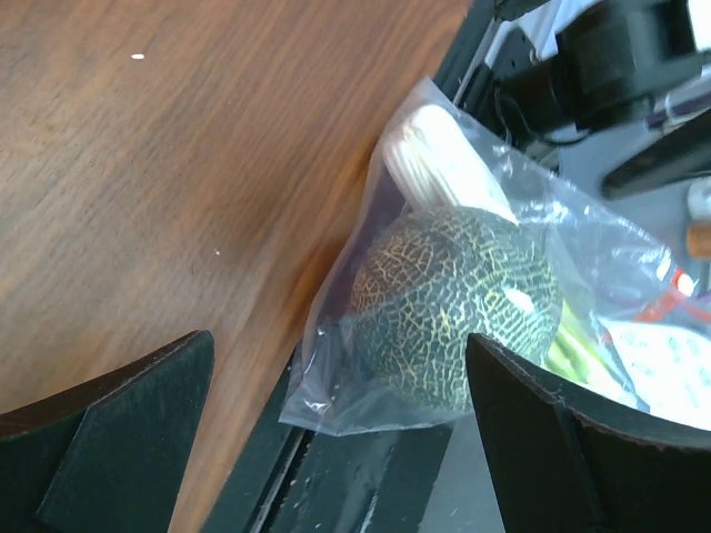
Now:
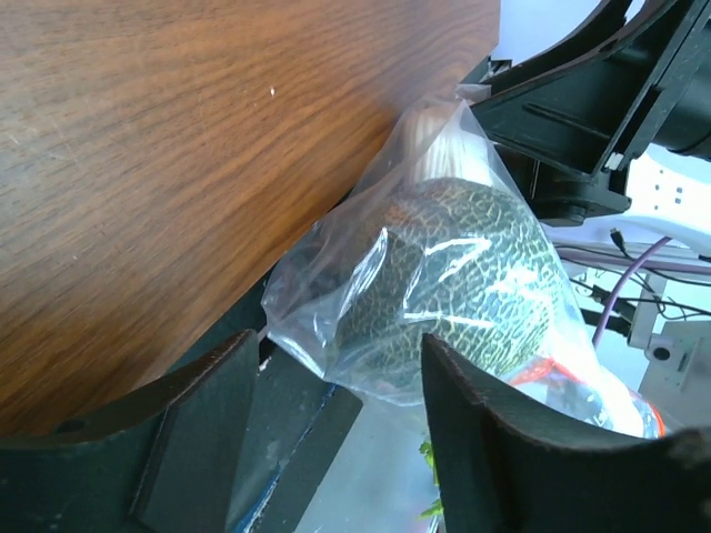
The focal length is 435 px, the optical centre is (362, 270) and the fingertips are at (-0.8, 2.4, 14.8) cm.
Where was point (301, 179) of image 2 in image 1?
[283, 283]
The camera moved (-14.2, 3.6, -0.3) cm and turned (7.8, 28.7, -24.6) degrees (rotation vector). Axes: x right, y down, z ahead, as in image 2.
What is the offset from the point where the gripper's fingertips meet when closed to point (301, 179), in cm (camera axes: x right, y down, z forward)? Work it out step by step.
Match in image 1: (283, 283)
Lens distortion: small
Without the rotation = (283, 283) rotated by (-7.8, -28.7, 24.6) degrees = (3, 254)
Shift in x = 3 - 301 = -298 px
Pixels from centre = 3 - 362 = -359 px
Depth = (focal length * move right - pixels from centre * move ahead) / shift = (435 * (-14.2) - (-359) * (-0.3)) / (-298) = (-6177 - 107.7) / (-298) = -6284.7 / (-298) = 21.1 cm
Right of the camera = (x - centre x) * depth / focal length = (301 - 362) * 21.1 / 435 = -3.0 cm
Down from the camera = (y - centre y) * depth / focal length = (179 - 270) * 21.1 / 435 = -4.4 cm
Offset = (right, down, depth) - fingertips = (-3.0, -4.4, 21.1) - (-0.8, 2.4, 14.8) = (-2.2, -6.8, 6.3) cm
Between the fingers? no
